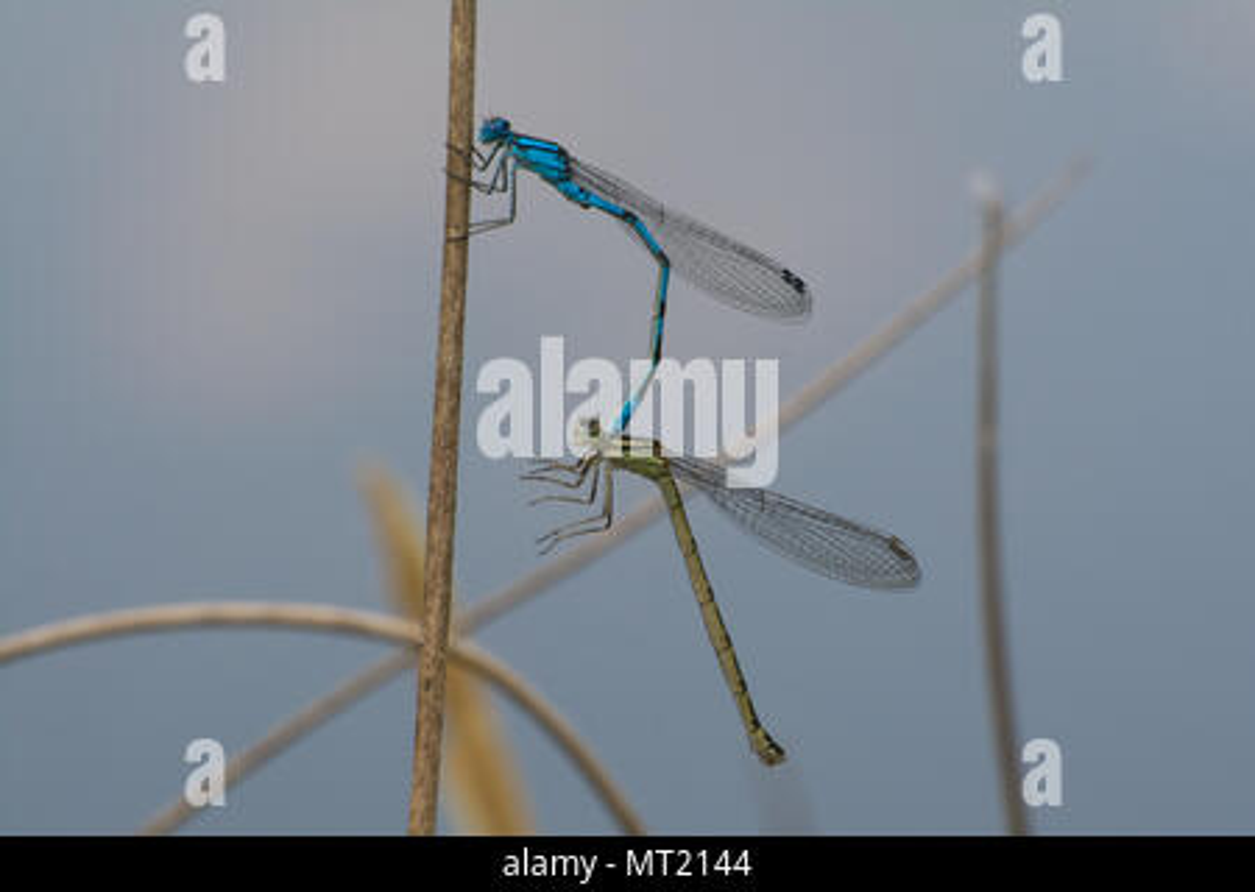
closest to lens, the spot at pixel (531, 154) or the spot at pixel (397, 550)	The spot at pixel (531, 154).
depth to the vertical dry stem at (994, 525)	177 mm.
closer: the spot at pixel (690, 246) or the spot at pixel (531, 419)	The spot at pixel (531, 419).
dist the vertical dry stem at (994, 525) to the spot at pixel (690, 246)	36 mm.
